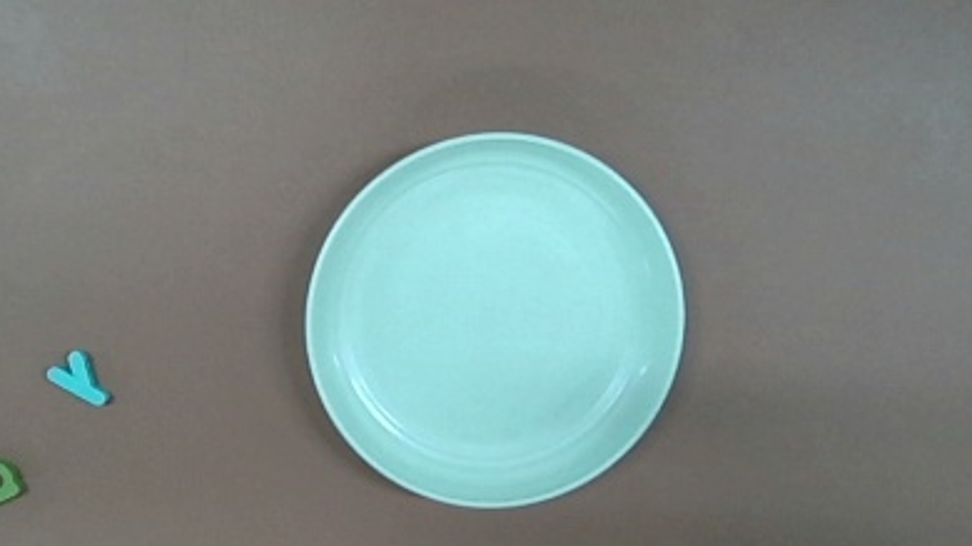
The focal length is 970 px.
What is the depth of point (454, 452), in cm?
53.8
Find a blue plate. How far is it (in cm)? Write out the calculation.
Location: (494, 292)
Edges: (307, 321), (684, 321)
Size in pixels = 684 - 307 = 377 px
Real size: about 19.8 cm
Depth = focal length * real size / size in pixels = 970 * 19.8 / 377 = 50.9 cm
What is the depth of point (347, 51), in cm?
50.5
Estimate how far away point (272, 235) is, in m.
0.524
